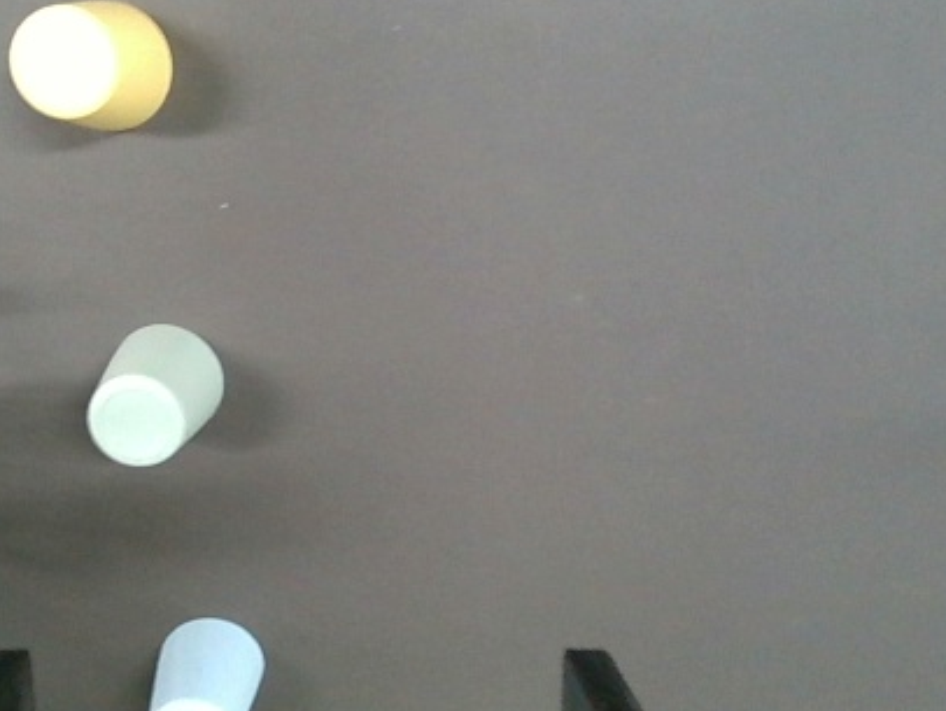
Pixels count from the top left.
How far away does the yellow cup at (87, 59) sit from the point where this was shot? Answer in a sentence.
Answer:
I'd estimate 46 cm.
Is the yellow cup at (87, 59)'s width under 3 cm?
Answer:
Nope.
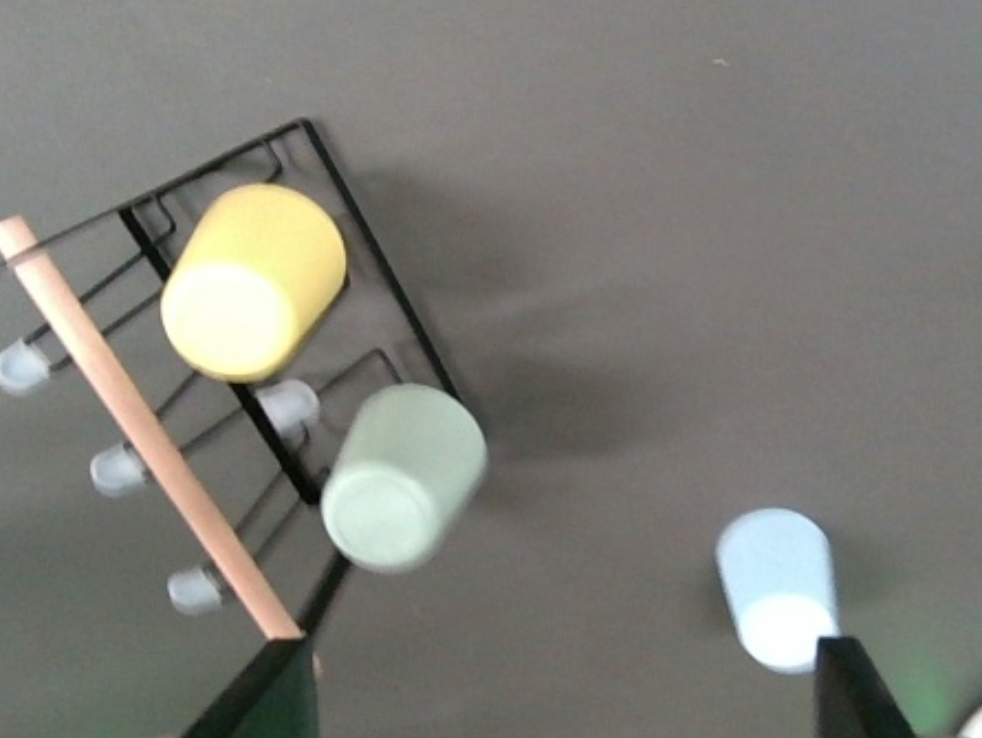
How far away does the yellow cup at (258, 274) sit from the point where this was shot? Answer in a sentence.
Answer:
I'd estimate 37 cm.
